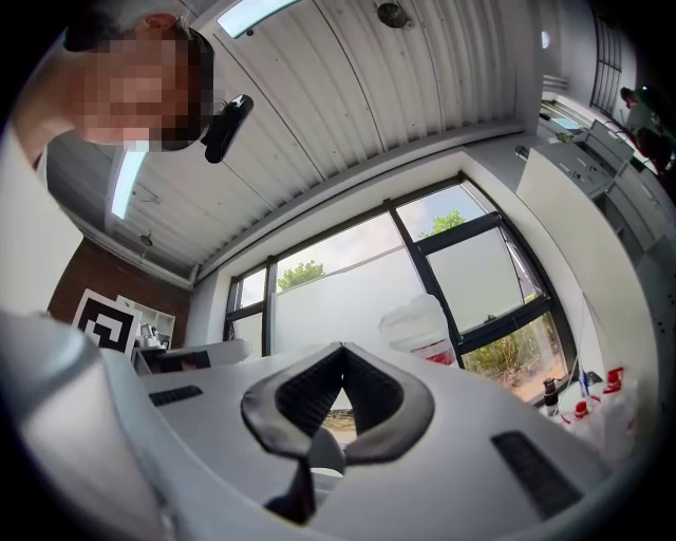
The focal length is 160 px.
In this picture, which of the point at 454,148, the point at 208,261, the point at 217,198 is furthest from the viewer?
the point at 208,261

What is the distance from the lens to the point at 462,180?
1325mm

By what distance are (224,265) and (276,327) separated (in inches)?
51.54

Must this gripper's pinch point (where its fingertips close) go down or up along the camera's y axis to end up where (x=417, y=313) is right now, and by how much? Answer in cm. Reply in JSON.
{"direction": "down", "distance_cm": 11.0}

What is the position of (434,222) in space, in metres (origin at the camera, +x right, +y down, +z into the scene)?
(0.854, -0.419, 1.336)

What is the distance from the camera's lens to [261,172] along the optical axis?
1340mm

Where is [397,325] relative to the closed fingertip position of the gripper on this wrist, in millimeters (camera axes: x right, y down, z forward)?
(205, 160, 435)

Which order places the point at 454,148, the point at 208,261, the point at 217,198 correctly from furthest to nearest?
the point at 208,261 > the point at 217,198 > the point at 454,148

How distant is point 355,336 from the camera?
1.215m

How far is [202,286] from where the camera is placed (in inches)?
84.76

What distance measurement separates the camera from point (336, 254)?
1.644 m

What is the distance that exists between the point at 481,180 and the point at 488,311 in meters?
1.143

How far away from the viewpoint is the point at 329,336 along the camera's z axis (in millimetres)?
1308

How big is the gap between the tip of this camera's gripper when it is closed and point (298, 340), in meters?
1.519

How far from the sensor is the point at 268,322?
5.155 ft

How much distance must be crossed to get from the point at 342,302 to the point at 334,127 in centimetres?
155.8

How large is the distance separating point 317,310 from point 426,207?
147.5cm

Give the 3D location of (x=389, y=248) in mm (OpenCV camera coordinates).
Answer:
(420, -168, 1409)

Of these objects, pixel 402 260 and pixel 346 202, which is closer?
pixel 402 260

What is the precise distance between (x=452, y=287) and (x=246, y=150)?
6.915 feet

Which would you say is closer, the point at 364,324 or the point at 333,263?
the point at 364,324

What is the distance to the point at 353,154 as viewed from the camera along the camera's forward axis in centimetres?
136.6

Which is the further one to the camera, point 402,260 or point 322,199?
point 322,199

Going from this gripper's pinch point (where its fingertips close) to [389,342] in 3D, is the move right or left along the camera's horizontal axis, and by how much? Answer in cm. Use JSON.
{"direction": "right", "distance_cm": 18.2}

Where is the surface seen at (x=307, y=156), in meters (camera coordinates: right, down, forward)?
(-0.334, -1.049, 1.315)

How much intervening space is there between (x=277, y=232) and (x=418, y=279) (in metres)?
1.530

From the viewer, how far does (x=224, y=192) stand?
1.398m
